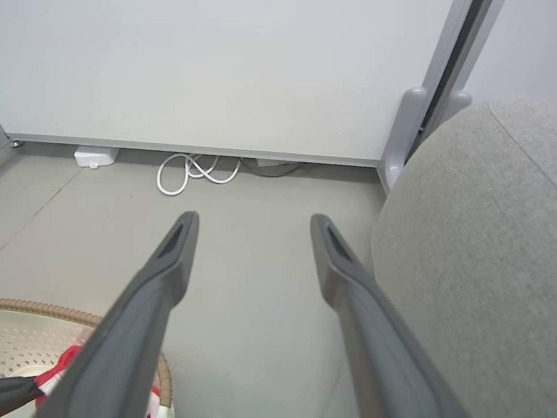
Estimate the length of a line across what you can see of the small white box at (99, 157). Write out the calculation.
Physical span ≈ 10.0 cm
Opposite edges: (74, 156), (114, 159)
Apparent span = √((114 - 74)² + (159 - 156)²) = 40 px
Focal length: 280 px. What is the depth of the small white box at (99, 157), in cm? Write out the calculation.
Depth = focal length × physical span / apparent span = 280 × 10.0 / 40 = 70.0 cm
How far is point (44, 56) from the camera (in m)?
0.551
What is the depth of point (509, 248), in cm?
16.5
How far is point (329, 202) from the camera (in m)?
0.641
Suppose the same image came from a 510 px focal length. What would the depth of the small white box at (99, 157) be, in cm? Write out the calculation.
Depth = focal length × physical span / apparent span = 510 × 10.0 / 40 = 127.5 cm
